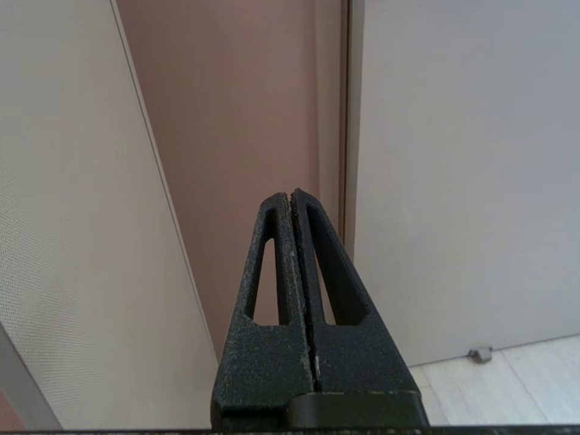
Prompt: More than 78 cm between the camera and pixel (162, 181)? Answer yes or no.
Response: no

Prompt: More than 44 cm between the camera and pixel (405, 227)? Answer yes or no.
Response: yes

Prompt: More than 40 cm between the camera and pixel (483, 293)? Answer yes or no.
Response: yes

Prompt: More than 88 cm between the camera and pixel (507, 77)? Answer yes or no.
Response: no

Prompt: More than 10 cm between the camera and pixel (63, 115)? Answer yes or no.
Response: yes

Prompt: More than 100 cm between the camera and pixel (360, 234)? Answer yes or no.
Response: no

